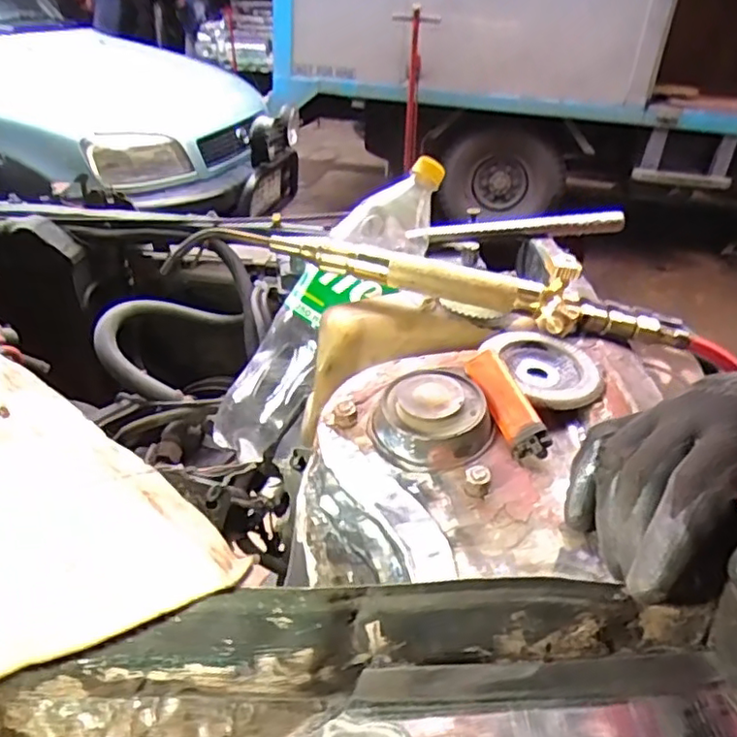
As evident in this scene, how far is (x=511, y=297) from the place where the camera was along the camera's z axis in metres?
0.49

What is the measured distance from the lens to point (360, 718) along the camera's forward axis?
272 mm

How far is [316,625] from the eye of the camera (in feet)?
0.84

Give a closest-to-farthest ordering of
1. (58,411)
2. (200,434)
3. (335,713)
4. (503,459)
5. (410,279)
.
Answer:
(58,411) < (335,713) < (503,459) < (410,279) < (200,434)

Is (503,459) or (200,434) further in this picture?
(200,434)

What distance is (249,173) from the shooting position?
8.446ft

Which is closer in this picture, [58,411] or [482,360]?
[58,411]

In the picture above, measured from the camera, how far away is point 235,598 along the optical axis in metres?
0.25

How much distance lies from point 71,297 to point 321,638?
2.133 feet

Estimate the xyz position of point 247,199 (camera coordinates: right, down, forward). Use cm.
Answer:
(-48.8, -68.4, 255.8)

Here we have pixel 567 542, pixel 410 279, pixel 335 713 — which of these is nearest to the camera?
pixel 335 713

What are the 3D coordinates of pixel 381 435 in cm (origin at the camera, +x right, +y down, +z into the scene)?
(0.8, 4.1, 38.5)

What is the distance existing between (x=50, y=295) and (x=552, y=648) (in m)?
0.68

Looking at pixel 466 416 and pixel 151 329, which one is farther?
pixel 151 329

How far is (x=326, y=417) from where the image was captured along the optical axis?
1.353 ft

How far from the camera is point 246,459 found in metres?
0.62

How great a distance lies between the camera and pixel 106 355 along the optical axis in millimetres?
676

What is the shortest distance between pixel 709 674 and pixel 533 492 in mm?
119

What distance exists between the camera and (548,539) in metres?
0.34

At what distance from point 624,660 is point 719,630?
0.04m

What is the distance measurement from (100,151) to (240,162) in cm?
71.7

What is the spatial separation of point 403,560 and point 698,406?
16.6cm

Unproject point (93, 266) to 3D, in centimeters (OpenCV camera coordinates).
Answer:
(-36.1, -13.4, 83.0)
